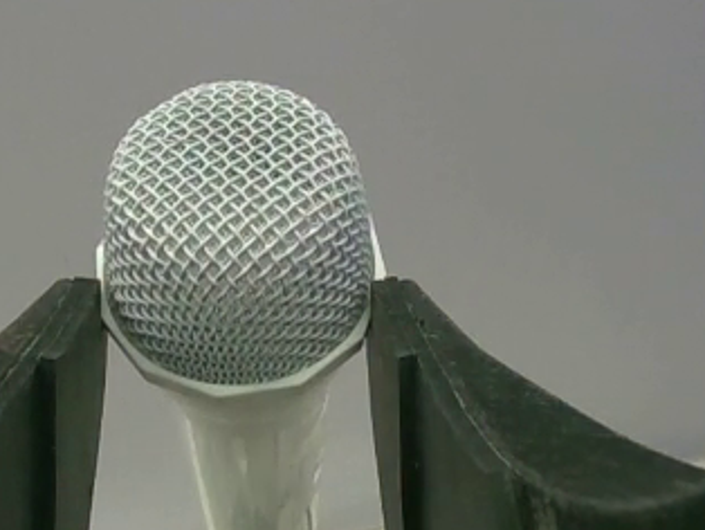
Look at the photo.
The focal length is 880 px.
| the spot at pixel (225, 245) depth | 5.0 inches. |
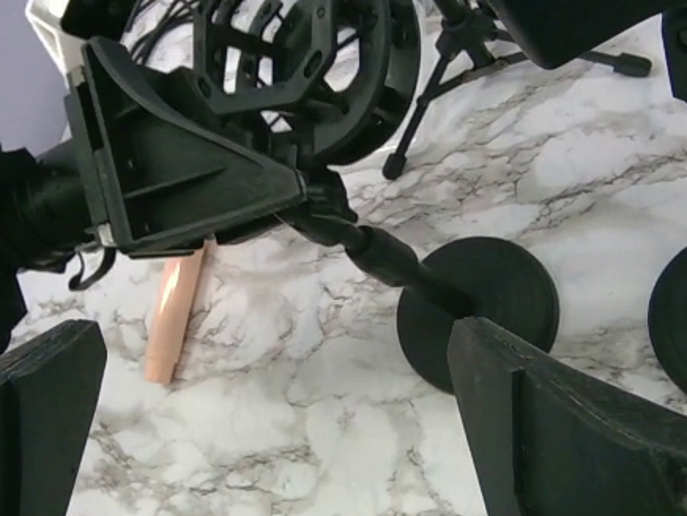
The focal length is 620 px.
| the spot at pixel (492, 472) depth | 4.9 inches. |
